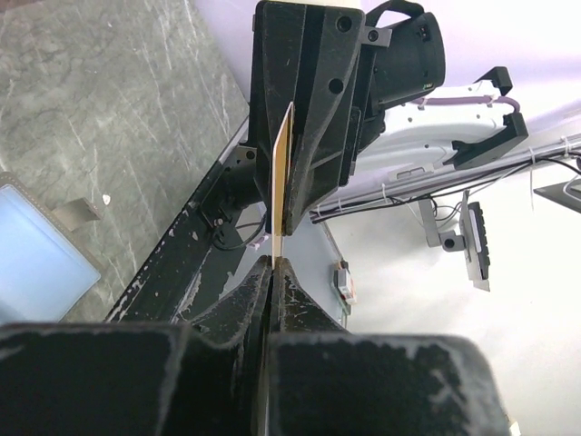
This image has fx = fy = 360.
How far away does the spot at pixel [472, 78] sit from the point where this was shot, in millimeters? I'd estimate 665 mm.
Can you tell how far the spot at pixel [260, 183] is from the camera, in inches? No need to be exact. 8 in, roughly.
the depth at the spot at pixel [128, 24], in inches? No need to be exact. Approximately 17 in.
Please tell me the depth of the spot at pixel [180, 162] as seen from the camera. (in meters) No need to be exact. It's roughly 0.46 m from the lens.
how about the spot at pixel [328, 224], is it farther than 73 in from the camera no
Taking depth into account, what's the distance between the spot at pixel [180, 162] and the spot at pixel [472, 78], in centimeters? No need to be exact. It comes to 56 cm.
